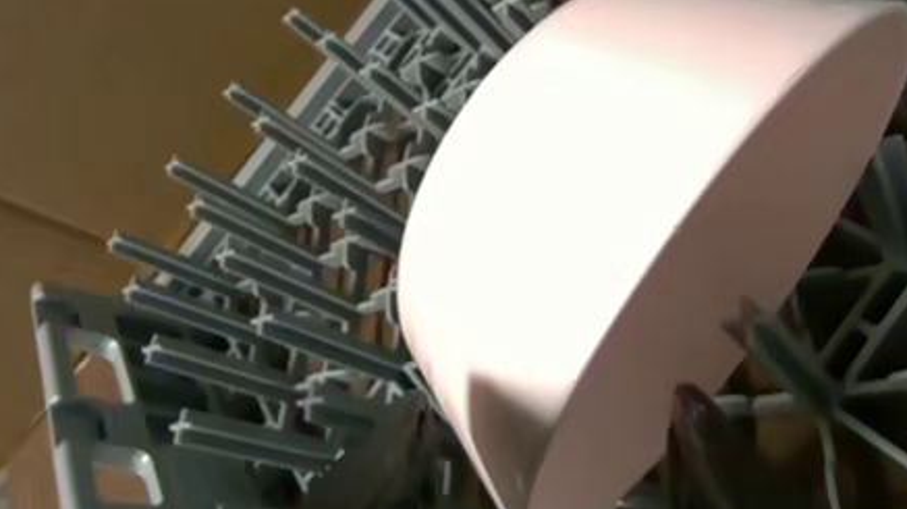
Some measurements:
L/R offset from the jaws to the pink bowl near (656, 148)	Right: 1.5 centimetres
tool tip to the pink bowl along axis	1.0 centimetres
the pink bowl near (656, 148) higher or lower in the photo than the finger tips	Higher
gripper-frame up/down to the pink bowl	Up: 4.1 centimetres
